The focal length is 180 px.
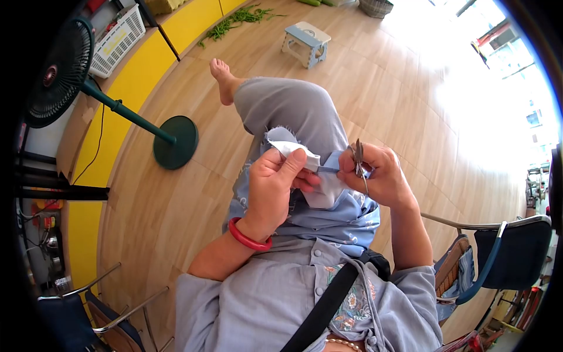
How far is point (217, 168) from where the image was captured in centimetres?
84.9

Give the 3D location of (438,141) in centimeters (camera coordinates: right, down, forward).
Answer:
(112.2, -35.1, 97.9)

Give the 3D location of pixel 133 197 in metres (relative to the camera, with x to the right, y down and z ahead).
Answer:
(-0.956, 0.058, 0.778)

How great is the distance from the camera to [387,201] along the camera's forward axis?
0.697 ft

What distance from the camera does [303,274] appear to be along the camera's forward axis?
9.29 inches

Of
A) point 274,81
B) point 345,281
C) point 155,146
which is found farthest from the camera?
point 155,146

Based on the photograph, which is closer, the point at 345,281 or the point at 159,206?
the point at 345,281

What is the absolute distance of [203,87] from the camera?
86.1 cm

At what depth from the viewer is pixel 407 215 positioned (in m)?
0.223

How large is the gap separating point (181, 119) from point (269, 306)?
1003 millimetres

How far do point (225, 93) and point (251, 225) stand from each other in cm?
47.5

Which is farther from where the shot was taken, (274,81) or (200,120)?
(200,120)

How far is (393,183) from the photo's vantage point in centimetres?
19.5

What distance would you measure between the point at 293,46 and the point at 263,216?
1.161m

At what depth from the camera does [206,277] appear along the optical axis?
25.6cm

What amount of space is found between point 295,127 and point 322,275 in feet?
0.754

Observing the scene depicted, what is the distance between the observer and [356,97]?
934 millimetres

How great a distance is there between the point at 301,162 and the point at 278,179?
3.6cm

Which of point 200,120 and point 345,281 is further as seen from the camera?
point 200,120

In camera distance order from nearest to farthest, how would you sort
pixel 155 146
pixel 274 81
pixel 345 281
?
pixel 345 281
pixel 274 81
pixel 155 146

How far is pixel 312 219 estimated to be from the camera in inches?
12.11

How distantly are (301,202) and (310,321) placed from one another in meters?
0.206

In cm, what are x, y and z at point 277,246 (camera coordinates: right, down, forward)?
(-2.2, 10.5, 31.1)
